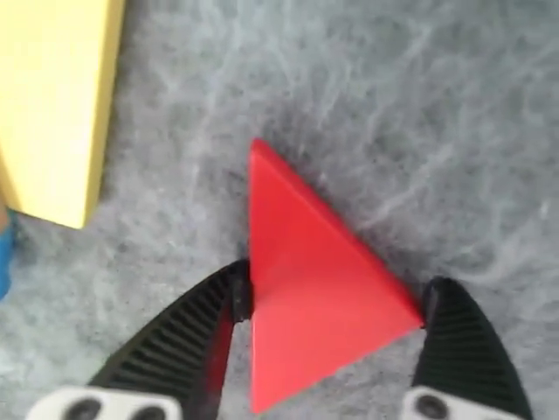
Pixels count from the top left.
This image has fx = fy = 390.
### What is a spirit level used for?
Checking if something is level

### Which of the spot at (243, 107) or the spot at (138, 312) is the shorter distance from the camera?
The spot at (243, 107)

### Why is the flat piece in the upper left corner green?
The piece in the upper left corner is yellow, not green.

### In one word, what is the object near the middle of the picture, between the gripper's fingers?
Triangle

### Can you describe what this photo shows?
A red triangular piece lies between two black, ridged gripper fingers on a mottled grey surface. Part of a flat yellow piece is at the upper left, with a bit of something blue at the left edge below it.

